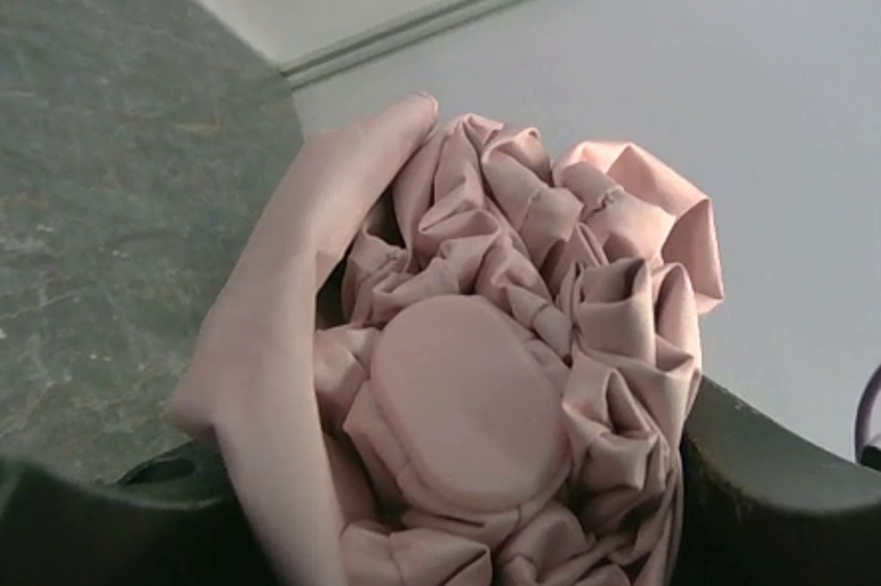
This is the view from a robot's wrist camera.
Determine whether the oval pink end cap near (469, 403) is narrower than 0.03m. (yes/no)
yes

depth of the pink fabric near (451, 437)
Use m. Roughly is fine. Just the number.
0.09

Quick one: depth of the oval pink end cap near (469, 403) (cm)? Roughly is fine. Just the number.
9

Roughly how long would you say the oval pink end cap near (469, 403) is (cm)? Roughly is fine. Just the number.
3

